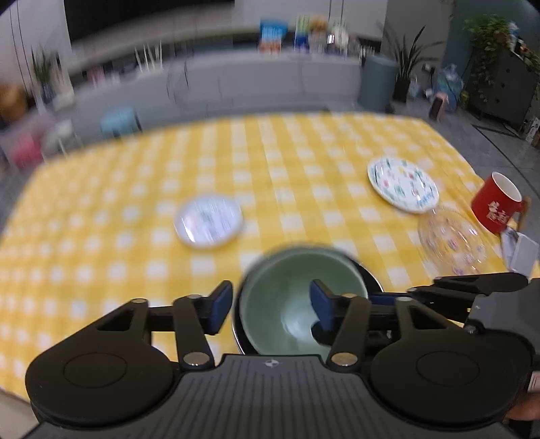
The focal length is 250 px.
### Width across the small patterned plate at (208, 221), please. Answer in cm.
about 9.8cm

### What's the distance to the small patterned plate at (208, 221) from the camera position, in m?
about 0.356m

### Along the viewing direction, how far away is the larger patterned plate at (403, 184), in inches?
about 16.4in

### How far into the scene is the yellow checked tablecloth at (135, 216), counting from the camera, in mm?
about 365mm

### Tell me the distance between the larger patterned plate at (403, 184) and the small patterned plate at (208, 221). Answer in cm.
about 34.6cm

